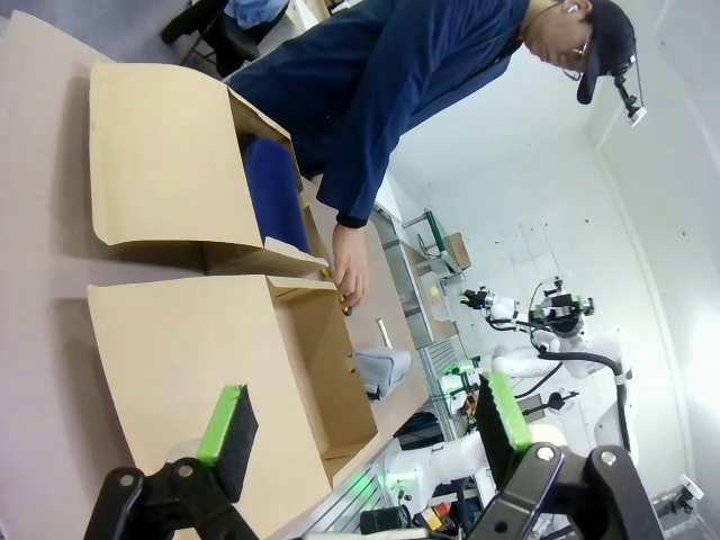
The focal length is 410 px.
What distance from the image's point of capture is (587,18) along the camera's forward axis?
0.593 metres

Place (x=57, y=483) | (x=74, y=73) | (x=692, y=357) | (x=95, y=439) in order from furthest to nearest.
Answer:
(x=692, y=357) > (x=74, y=73) > (x=95, y=439) > (x=57, y=483)

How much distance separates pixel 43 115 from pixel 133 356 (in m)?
0.251

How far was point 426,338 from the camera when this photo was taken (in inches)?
88.32

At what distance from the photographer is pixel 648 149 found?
8.716 ft

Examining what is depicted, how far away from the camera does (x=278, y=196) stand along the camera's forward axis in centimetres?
58.0

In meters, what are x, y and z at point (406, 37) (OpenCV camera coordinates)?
(0.074, -0.378, 0.569)

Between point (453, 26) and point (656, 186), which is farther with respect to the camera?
point (656, 186)

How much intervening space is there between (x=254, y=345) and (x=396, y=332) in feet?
2.520

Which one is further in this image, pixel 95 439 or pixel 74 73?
pixel 74 73

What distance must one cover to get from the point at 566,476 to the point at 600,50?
82.2 cm

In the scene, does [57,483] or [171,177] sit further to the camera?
[171,177]

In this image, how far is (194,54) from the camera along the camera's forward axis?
180.6cm

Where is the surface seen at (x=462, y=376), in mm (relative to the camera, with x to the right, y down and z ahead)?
(552, 537, 2096)

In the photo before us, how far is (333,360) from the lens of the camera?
1.940ft

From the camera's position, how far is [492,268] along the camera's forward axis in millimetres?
3503

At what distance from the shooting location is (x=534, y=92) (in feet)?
9.207

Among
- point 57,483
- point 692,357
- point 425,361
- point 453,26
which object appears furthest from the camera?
point 692,357

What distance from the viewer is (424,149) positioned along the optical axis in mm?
3184

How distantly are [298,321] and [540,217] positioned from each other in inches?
132.39

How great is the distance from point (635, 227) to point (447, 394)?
2598mm

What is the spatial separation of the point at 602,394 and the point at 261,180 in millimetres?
3491

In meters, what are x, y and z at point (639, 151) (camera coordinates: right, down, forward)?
(2.379, -1.060, 2.786)
